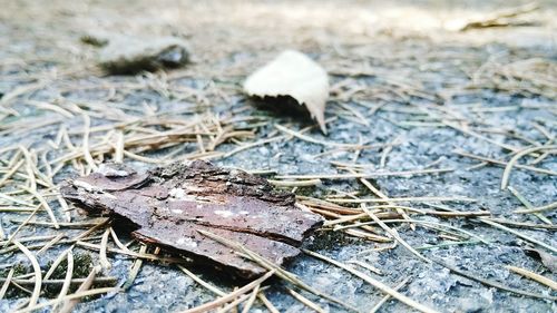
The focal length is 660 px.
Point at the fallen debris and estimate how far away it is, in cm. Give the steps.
Position in the image: (199, 209)
Opposite edges: (64, 187), (309, 234)
Size in the image = √((309 - 64)² + (234 - 187)²) = 249 px
Real size ≈ 7.0 cm
Distance = focal length × real size / size in the image = 660 × 7.0 / 249 = 18.6 cm
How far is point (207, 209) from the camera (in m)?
0.186
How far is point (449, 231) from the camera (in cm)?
19.0
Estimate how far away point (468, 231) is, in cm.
19.0
